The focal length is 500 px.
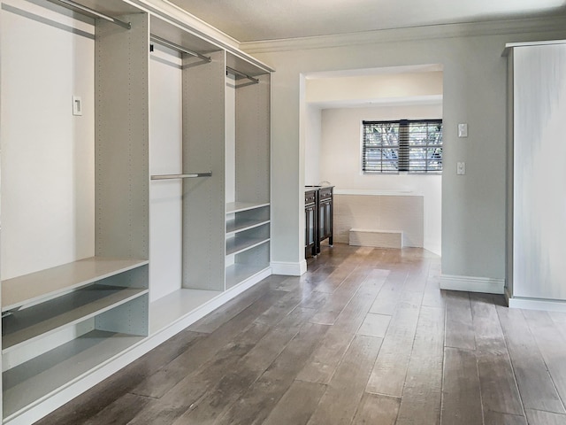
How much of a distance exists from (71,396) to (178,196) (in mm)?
2009

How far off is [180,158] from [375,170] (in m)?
4.64

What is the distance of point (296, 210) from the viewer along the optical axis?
5102mm

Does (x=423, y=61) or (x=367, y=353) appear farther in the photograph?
(x=423, y=61)

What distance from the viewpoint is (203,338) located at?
128 inches

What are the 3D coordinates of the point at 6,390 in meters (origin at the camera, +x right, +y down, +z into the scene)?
(-1.24, 0.80, 2.23)

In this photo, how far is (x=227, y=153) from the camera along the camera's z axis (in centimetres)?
496

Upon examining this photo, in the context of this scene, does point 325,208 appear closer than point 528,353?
No

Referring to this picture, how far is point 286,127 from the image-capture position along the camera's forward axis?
5051 millimetres

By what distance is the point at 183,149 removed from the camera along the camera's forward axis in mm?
4113

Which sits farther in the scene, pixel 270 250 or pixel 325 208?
pixel 325 208

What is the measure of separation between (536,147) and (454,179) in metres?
0.79

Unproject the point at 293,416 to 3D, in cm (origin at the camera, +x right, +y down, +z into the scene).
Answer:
(5, 91, 222)

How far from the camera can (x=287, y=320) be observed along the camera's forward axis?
3629 mm

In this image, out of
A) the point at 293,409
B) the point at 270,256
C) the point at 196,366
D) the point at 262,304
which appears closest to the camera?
the point at 293,409

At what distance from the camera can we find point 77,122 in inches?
114

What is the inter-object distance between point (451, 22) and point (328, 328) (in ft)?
9.53

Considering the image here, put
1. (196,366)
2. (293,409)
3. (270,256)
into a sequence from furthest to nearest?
(270,256) → (196,366) → (293,409)

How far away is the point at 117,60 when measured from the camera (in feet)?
9.70

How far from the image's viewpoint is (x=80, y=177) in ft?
9.57

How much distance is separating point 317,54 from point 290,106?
0.58 meters

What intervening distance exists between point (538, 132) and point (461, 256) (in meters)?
1.27

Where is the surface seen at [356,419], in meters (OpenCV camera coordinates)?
(0.33, 0.91, 2.20)
